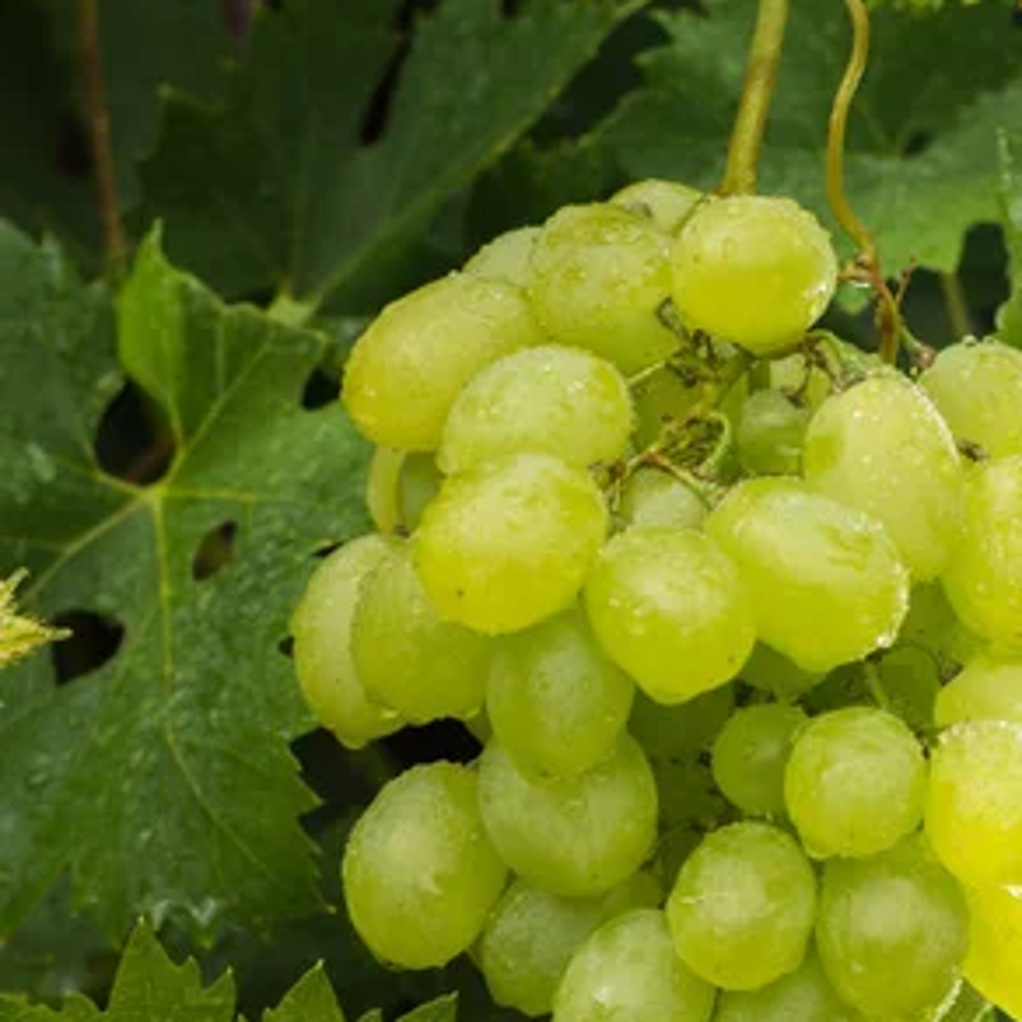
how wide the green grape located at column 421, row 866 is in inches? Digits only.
0.8
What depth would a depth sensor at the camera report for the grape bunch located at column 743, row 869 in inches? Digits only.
18.0
